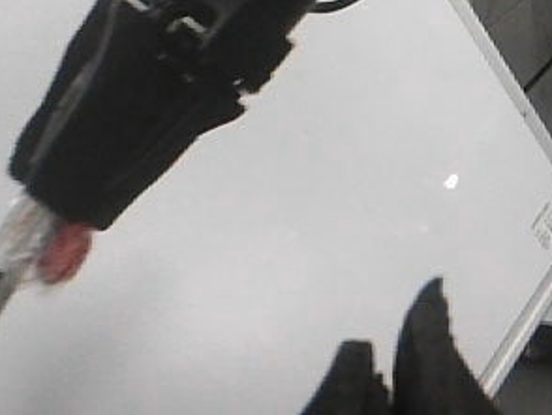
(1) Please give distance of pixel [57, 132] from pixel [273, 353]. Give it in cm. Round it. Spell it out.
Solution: Twenty-four centimetres.
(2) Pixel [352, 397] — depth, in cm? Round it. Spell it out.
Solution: Ten centimetres.
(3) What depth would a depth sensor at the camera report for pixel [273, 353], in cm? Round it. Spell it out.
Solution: Fifty-two centimetres.
